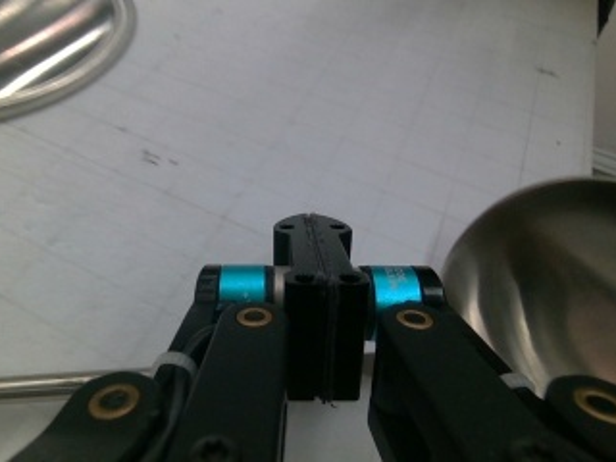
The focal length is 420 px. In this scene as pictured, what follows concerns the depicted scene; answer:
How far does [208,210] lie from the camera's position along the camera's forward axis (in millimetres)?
149

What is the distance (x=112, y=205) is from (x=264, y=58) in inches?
4.23

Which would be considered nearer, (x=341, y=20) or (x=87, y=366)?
(x=87, y=366)

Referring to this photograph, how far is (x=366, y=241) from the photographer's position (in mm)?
150

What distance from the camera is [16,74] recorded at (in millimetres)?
172

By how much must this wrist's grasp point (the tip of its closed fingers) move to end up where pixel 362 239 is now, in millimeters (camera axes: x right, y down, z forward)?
(21, -4, 37)

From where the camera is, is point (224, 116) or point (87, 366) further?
point (224, 116)

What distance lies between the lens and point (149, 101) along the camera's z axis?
7.02 inches

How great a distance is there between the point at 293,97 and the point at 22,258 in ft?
0.42

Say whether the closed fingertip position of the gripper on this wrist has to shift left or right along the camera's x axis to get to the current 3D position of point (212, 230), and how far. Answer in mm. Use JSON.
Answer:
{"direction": "left", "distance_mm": 32}

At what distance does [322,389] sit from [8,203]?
5.24 inches

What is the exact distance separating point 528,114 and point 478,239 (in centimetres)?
10.3

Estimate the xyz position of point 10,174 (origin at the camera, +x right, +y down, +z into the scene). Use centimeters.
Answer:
(-11.3, -2.2, 14.8)

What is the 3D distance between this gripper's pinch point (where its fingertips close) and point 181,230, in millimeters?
52

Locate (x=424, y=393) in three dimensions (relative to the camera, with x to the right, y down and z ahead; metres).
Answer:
(0.015, 0.021, 0.056)

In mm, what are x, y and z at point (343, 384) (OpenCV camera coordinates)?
(6, 28, 77)

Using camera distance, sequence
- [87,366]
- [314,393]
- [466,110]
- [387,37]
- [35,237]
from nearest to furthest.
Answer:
[314,393] < [87,366] < [35,237] < [466,110] < [387,37]

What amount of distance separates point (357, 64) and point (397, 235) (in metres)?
0.10

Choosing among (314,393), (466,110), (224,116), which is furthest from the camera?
(466,110)

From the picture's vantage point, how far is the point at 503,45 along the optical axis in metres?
0.23

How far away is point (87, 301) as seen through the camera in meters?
0.12

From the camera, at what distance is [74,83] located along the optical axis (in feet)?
0.58

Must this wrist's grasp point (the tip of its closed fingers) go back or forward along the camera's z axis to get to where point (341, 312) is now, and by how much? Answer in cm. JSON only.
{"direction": "back", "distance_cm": 4.0}

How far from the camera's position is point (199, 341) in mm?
69

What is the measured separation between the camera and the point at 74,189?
0.483ft

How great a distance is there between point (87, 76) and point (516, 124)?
0.20 meters
